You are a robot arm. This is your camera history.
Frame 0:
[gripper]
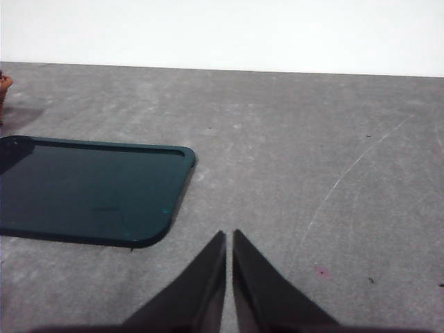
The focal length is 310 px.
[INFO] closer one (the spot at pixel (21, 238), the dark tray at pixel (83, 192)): The spot at pixel (21, 238)
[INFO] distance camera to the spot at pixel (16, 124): 46.9cm
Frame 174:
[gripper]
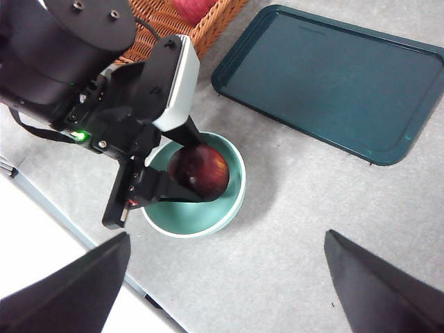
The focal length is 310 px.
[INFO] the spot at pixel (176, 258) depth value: 36.0cm
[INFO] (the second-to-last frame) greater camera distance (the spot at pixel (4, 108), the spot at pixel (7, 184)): The spot at pixel (4, 108)
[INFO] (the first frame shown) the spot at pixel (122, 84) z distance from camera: 61.9cm
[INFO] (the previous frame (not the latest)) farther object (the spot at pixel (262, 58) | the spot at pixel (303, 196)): The spot at pixel (262, 58)
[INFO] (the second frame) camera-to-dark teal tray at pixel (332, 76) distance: 39.3cm
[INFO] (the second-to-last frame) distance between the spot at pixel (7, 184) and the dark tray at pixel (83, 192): 9.0cm
